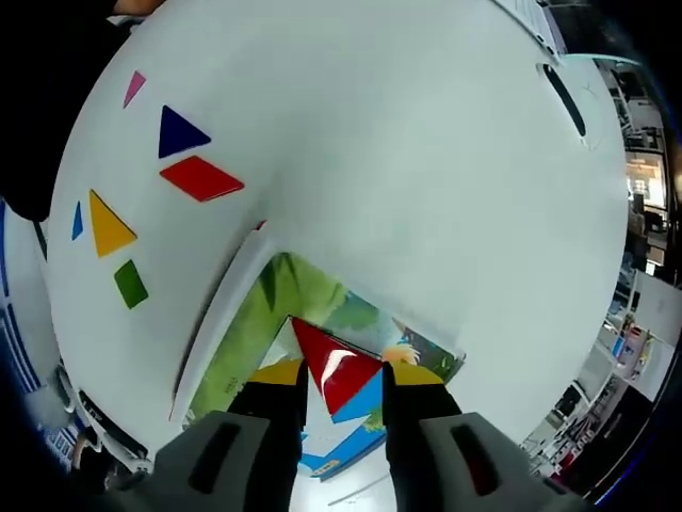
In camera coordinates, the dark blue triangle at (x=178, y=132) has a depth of 10.0 centimetres.
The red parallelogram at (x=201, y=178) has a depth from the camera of 11.1 centimetres.
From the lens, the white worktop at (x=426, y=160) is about 13.0 centimetres away.
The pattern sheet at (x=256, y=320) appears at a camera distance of 11.2 centimetres.
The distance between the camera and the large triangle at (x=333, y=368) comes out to 12.3 centimetres.
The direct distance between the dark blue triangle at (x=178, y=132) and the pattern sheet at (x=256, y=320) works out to 13.1 centimetres.
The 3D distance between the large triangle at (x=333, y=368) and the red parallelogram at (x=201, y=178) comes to 14.0 centimetres.
